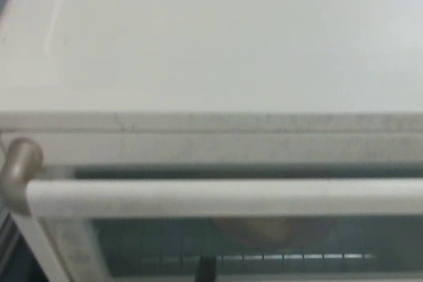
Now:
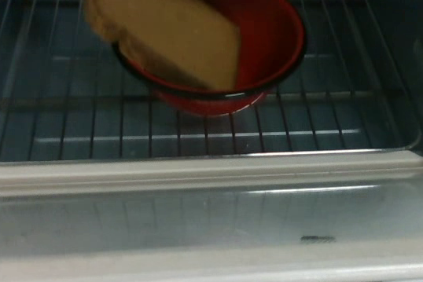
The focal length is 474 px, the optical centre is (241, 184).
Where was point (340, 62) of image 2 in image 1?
hidden
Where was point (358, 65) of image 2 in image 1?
hidden
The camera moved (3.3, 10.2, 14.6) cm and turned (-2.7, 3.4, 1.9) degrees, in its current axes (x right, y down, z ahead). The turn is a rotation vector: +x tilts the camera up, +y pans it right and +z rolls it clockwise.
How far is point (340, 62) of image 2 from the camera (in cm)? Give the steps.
Same point in image 1: hidden, so can't triangulate
Depth ≈ 48.7 cm
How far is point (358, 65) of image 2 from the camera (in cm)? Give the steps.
Same point in image 1: hidden, so can't triangulate
Depth ≈ 48.2 cm
